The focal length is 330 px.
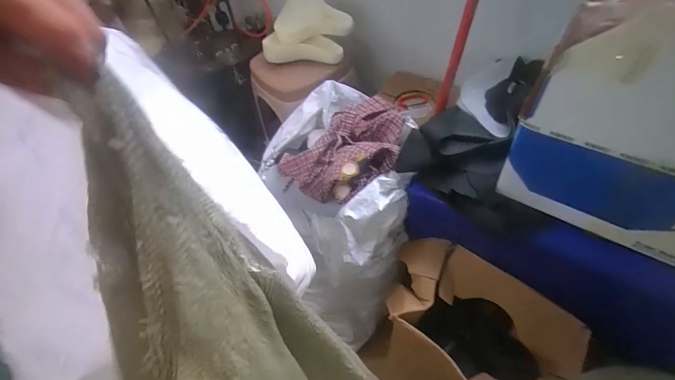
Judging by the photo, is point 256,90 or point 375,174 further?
point 256,90

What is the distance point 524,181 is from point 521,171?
1.8cm

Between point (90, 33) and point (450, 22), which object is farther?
point (450, 22)

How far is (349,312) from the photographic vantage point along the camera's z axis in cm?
80.9

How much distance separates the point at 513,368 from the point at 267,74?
987 millimetres

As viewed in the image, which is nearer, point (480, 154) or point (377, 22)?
point (480, 154)

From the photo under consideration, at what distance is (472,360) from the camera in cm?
64.0

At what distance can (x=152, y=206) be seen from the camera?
0.208 metres

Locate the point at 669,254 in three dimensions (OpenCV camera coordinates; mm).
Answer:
(475, 92, 470)

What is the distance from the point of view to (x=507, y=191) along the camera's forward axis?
580 mm

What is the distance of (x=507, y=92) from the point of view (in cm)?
69.5

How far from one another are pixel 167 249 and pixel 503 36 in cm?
89.1

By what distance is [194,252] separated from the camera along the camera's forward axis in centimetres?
22.3

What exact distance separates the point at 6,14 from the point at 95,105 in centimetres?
5.2

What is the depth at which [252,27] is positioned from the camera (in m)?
1.285

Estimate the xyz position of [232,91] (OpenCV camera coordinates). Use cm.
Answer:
(-39.4, -36.6, 122.5)

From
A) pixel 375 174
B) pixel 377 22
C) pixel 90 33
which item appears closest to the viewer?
pixel 90 33

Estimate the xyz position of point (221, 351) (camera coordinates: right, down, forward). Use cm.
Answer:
(-8.3, 11.6, 23.5)

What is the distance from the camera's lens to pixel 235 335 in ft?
0.801

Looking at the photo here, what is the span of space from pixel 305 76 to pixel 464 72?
1.522 feet

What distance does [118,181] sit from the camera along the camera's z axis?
0.680 feet

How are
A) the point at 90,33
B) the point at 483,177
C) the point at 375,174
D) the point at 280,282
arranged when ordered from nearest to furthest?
the point at 90,33, the point at 280,282, the point at 483,177, the point at 375,174

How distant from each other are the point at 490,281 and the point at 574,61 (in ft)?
1.355
